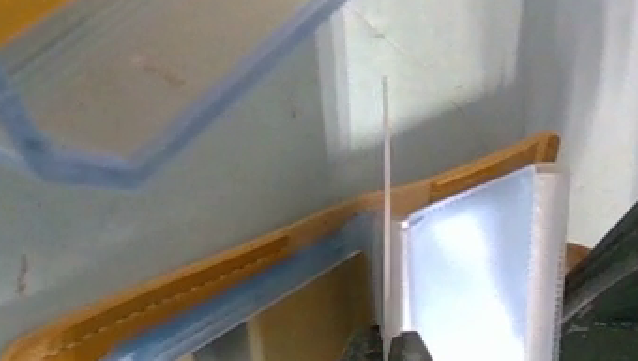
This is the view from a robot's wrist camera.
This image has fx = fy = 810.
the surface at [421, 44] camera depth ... 18.6 cm
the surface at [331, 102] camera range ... 16.6 cm
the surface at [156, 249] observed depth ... 13.9 cm
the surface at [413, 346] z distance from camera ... 13.3 cm
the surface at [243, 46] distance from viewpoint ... 14.6 cm
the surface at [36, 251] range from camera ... 12.2 cm
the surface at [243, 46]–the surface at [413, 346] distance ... 6.0 cm
